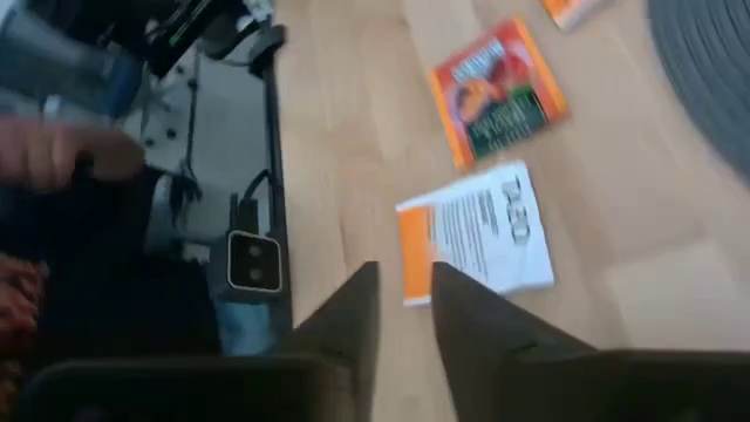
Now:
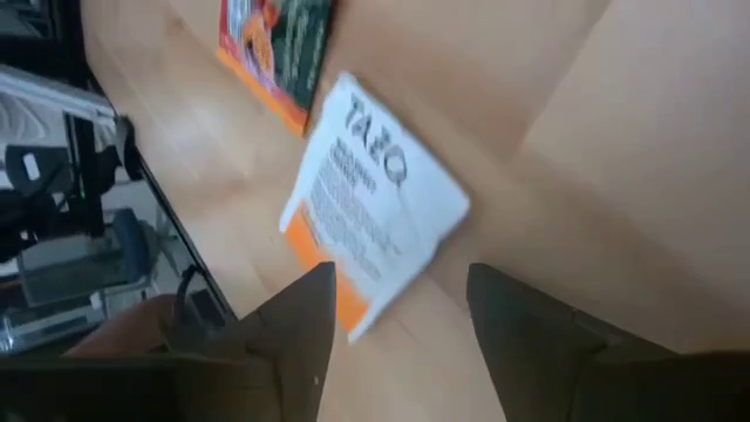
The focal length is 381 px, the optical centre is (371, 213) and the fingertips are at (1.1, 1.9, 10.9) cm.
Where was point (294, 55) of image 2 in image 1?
[494, 125]
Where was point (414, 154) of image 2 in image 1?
[537, 237]
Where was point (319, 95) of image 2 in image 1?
[492, 157]
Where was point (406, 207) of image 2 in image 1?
[511, 259]
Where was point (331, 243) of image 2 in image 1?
[442, 242]
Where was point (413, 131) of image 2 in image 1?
[543, 223]
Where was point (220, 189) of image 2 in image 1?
[350, 144]
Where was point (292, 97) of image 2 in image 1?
[470, 143]
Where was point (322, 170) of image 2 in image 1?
[465, 199]
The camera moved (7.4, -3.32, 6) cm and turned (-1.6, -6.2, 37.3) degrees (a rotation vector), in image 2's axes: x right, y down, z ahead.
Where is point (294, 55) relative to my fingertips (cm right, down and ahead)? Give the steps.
Match in image 1: (494, 125)
Lens distortion: small
With the camera's turn undone = (494, 125) rotated by (1.6, 6.2, -37.3) degrees = (453, 39)
Shift in x = 453 − 294 = 159 px
Pixels from centre = 453 − 371 = 82 px
Depth = (focal length × move right − pixels from centre × move ahead) / shift = (381 × 7.4 − 82 × 6) / 159 = (2819.4 − 492) / 159 = 2327.4 / 159 = 14.6 cm
Right of the camera = (x − centre x) × depth / focal length = (294 − 371) × 14.6 / 381 = -3.0 cm
Down from the camera = (y − centre y) × depth / focal length = (55 − 213) × 14.6 / 381 = -6.1 cm
Offset = (right, down, depth) − fingertips = (-3.0, -6.1, 14.6) − (1.1, 1.9, 10.9) = (-4.1, -8.0, 3.7) cm
Between the fingers? no
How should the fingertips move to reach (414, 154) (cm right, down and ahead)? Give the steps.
Match in image 1: (537, 237)
Lens distortion: small
With the camera's turn undone = (537, 237) rotated by (1.6, 6.2, -37.3) degrees = (562, 103)
Shift in x = 562 − 414 = 148 px
Pixels from centre = 562 − 371 = 191 px
Depth = (focal length × move right − pixels from centre × move ahead) / shift = (381 × 7.4 − 191 × 6) / 148 = (2819.4 − 1146) / 148 = 1673.4 / 148 = 11.3 cm
Right of the camera = (x − centre x) × depth / focal length = (414 − 371) × 11.3 / 381 = 1.3 cm
Down from the camera = (y − centre y) × depth / focal length = (154 − 213) × 11.3 / 381 = -1.7 cm
Offset = (right, down, depth) − fingertips = (1.3, -1.7, 11.3) − (1.1, 1.9, 10.9) = (0.2, -3.6, 0.4) cm
Between the fingers? no
